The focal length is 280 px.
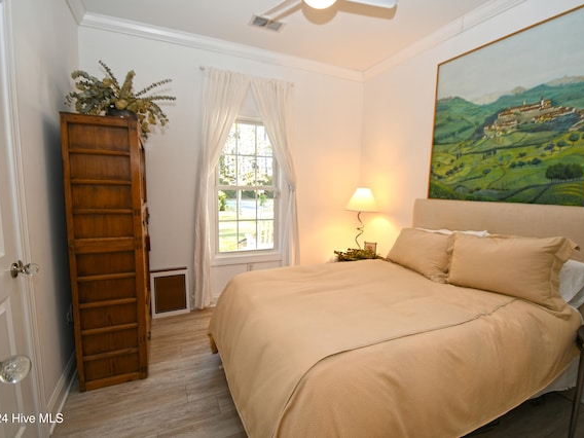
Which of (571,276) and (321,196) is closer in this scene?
(571,276)

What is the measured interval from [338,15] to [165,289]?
10.5 feet

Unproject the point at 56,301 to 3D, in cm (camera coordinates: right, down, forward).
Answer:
(-158, 55, 191)

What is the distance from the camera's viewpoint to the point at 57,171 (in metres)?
2.06

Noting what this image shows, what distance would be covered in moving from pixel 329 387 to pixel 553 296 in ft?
5.18

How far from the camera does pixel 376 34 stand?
2.84 metres

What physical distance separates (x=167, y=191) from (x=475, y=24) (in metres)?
3.39

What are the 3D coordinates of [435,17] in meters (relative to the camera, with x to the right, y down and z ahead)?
(1.34, -1.87, 2.55)

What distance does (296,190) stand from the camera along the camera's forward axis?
363 centimetres

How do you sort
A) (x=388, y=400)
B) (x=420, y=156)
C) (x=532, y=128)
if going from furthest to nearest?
(x=420, y=156) → (x=532, y=128) → (x=388, y=400)

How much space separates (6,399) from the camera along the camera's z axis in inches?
45.7

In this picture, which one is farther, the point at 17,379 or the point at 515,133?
the point at 515,133

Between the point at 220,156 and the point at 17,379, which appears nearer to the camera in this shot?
the point at 17,379

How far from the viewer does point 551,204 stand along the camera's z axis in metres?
1.99

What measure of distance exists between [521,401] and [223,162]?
3217 millimetres

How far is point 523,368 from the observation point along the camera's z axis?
54.5 inches

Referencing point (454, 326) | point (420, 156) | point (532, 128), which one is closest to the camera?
point (454, 326)

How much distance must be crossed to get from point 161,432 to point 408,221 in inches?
112

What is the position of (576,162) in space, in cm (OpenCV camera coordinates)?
(197, -39, 187)

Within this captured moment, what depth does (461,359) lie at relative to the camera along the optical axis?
4.06 feet

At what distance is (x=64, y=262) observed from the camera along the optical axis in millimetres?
2119

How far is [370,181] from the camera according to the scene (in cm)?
375

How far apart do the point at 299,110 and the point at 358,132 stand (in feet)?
3.03
